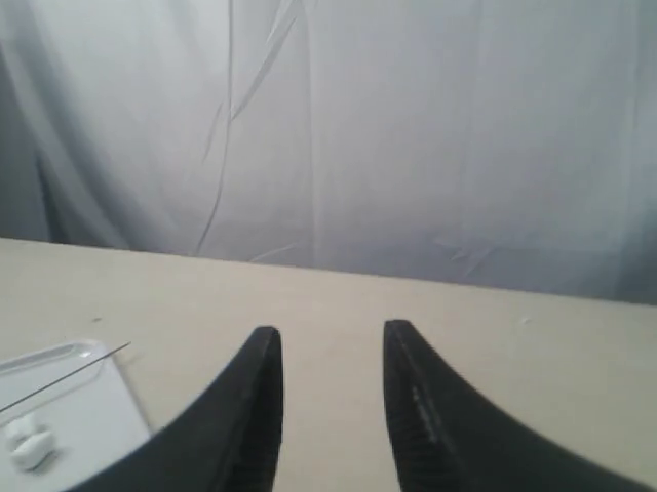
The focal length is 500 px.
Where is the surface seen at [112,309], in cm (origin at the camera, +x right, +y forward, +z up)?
(-26.5, 62.9, -10.4)

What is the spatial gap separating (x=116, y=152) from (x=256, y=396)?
0.96 meters

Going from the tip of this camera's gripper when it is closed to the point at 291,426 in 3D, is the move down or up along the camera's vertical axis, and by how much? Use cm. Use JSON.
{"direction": "down", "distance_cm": 13.7}

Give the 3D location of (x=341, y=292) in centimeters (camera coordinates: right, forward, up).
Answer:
(1.9, 66.4, -8.9)

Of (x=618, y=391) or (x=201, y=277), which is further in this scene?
(x=201, y=277)

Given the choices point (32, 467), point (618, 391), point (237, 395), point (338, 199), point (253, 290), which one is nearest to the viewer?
point (237, 395)

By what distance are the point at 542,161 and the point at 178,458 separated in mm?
725

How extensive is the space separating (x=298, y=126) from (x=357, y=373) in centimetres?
42.9

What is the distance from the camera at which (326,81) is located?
75.6 cm

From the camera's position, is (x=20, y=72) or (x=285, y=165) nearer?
(x=285, y=165)

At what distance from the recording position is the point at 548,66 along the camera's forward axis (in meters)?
0.67

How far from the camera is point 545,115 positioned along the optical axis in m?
0.69

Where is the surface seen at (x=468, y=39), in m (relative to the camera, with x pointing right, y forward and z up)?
(0.190, 0.683, 0.249)

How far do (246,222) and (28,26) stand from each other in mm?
542

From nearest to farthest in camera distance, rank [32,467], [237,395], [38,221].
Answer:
[237,395] < [32,467] < [38,221]

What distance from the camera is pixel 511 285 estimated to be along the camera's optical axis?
776 millimetres

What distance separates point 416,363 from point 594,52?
0.69 m

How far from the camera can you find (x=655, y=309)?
2.008ft

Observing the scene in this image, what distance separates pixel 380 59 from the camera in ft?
2.37

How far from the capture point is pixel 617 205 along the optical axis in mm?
701

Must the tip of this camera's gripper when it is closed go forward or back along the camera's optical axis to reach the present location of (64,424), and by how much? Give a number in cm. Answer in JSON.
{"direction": "forward", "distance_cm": 30.9}

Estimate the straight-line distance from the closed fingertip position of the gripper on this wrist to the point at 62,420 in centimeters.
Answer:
40.9

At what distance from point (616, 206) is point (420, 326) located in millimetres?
346

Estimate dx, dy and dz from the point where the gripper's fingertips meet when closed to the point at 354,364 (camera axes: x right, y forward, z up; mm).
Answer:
(26, 390, -107)

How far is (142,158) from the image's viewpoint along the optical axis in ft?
3.05

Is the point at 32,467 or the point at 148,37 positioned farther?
the point at 148,37

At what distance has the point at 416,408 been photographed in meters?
0.08
